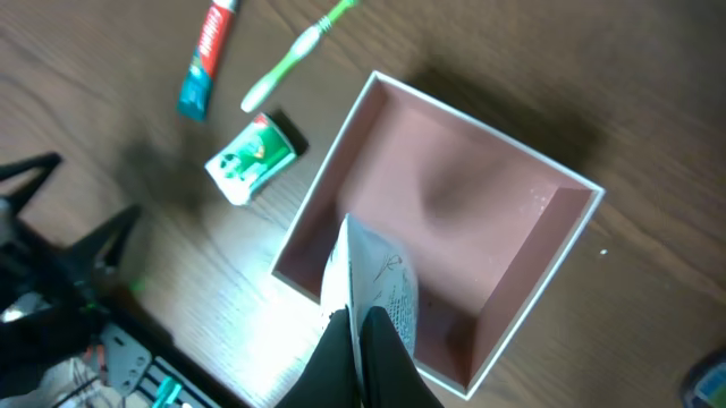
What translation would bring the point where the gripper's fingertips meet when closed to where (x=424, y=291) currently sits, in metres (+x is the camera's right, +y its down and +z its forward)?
(0.067, 0.057, 0.282)

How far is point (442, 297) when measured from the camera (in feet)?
1.23

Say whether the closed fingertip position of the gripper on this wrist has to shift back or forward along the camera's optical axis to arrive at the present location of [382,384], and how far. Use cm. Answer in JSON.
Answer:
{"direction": "back", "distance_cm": 3.7}

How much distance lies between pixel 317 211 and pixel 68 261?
7.93 inches

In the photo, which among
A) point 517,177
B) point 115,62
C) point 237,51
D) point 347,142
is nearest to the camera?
point 347,142

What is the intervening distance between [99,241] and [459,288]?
0.33 meters

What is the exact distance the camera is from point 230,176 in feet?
1.24

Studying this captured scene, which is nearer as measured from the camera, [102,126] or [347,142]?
[347,142]

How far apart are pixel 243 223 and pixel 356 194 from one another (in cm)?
13.4

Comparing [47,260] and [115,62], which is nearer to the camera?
[47,260]

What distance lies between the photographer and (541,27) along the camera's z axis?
0.34 metres

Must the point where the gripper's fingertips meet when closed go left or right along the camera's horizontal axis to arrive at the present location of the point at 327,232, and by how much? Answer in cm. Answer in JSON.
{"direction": "left", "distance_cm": 3.4}

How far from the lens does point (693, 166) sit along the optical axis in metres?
0.33

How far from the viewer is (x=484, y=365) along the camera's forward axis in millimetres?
284

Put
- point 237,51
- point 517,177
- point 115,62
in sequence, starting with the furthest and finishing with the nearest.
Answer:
point 115,62
point 237,51
point 517,177

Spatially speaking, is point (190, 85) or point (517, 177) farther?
point (190, 85)

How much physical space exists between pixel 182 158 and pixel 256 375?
265 mm

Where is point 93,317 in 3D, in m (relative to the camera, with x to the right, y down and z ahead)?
(-0.309, 0.134, 0.424)

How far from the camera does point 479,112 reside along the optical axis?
0.36 metres

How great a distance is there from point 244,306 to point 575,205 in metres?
0.35

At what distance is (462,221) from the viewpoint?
0.37 m

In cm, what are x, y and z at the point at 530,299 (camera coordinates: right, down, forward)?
(12.7, 7.3, 27.3)

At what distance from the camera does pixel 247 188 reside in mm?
376

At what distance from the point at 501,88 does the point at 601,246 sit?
17.7 cm

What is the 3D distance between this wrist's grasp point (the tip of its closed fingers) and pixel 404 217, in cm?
28.6

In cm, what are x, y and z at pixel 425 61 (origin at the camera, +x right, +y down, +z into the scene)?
(6.6, -13.9, 36.3)

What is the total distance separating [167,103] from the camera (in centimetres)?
41.8
